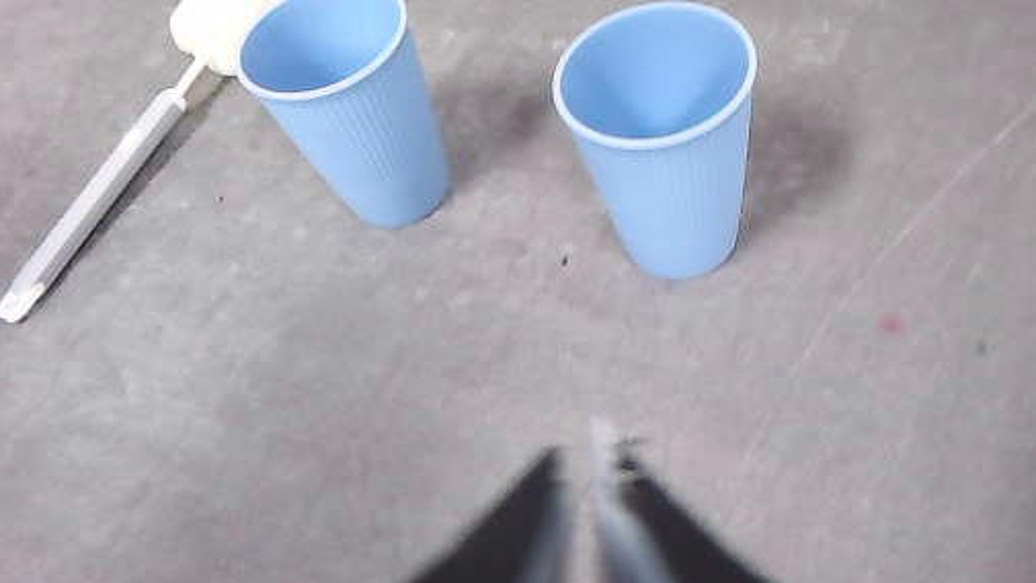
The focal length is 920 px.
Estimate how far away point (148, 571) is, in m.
0.40
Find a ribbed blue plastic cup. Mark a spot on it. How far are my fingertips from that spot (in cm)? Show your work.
Where the fingertips would meet: at (587, 470), depth ~ 13.4 cm
Ribbed blue plastic cup: at (329, 58), depth ~ 46.9 cm
Ahead = object depth - fingertip depth = 46.9 - 13.4 = 33.5 cm
Right of the fingertips ~ -13.1 cm
Down from the fingertips ~ -14.4 cm
Distance = sqrt(ahead**2 + right**2 + down**2) = sqrt(33.5**2 + (-13.1)**2 + (-14.4)**2) = 38.7 cm
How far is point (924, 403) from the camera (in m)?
0.38
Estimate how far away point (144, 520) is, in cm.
42.0
